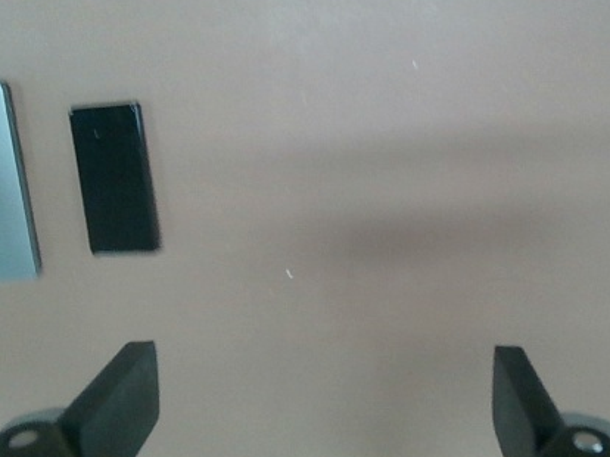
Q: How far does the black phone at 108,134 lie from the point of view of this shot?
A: About 57.0 cm.
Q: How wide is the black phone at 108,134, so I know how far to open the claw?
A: About 7.5 cm.
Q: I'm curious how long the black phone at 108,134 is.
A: About 15.3 cm.
